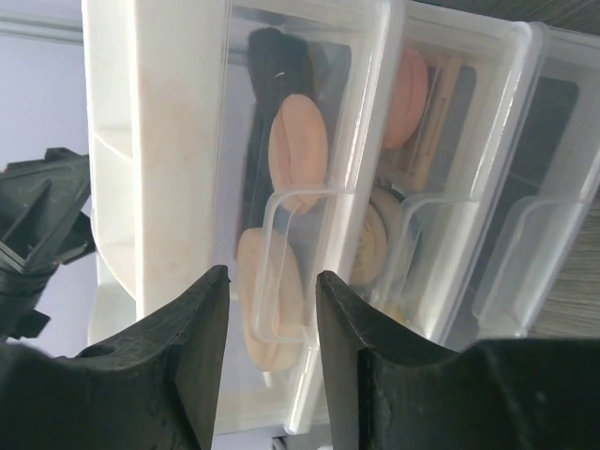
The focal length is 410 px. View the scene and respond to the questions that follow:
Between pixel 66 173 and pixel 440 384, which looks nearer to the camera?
pixel 440 384

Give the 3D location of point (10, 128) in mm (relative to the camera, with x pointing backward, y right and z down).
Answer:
(-632, -470, -156)

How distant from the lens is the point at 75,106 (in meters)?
0.668

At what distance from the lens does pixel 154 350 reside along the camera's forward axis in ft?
0.239

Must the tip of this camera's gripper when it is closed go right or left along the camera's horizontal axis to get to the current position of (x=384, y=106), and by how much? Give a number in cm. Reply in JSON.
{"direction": "right", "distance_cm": 4.4}

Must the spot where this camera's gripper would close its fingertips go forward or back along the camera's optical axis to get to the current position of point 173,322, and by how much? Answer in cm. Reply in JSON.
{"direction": "back", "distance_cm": 5.8}

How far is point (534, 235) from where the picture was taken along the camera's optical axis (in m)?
0.230

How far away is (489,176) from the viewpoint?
0.189 meters

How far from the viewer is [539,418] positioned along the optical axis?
0.031 meters

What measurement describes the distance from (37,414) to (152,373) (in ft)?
0.076

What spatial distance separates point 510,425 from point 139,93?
0.452ft

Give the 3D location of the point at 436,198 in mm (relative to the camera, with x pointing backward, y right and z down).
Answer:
(-200, 66, -13)

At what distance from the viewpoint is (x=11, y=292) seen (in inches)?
12.14

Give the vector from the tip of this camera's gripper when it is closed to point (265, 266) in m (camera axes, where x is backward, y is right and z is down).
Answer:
(-0.039, -0.005, -0.001)

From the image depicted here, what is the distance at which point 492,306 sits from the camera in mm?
240

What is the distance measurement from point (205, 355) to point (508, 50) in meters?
0.170

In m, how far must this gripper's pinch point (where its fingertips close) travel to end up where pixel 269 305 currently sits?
0.051

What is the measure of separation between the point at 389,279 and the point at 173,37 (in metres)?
0.152

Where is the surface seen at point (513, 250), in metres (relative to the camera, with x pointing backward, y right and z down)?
(-0.234, 0.120, 0.015)

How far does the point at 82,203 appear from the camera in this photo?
25.8 cm

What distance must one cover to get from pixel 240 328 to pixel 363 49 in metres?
0.138

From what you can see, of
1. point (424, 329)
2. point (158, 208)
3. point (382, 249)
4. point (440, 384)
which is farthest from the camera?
point (424, 329)

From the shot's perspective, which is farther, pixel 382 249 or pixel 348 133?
pixel 382 249

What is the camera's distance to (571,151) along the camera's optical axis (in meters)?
0.216

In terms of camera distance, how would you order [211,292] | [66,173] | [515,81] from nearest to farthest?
1. [211,292]
2. [515,81]
3. [66,173]

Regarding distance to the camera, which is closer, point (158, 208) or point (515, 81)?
point (158, 208)

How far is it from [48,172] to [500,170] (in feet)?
0.863
